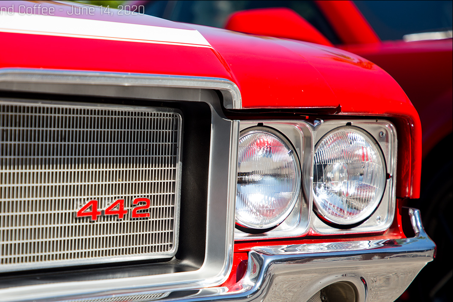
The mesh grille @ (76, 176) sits 1.1m from the camera.
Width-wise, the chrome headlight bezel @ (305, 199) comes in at 0.3m.
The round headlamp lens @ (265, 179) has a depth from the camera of 1.2m.
